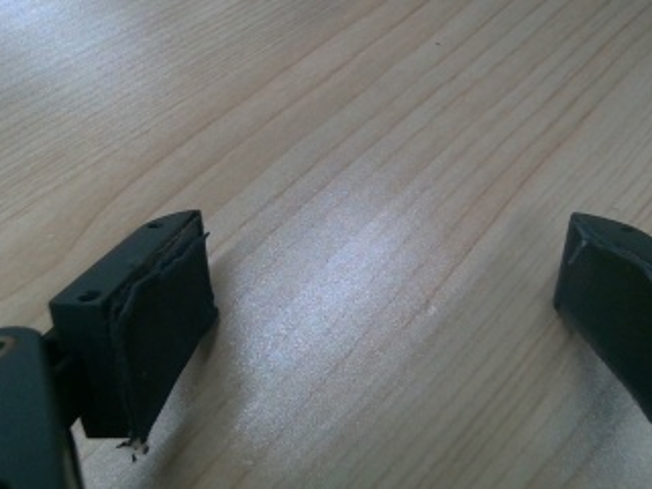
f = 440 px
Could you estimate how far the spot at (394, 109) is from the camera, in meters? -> 0.126 m.
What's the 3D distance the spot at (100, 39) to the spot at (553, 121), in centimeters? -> 13.9 cm.
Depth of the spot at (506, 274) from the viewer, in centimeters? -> 10.4 cm.
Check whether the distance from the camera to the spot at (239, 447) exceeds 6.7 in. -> No.
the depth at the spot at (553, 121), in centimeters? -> 12.2 cm.
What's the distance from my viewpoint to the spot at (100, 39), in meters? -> 0.141 m.
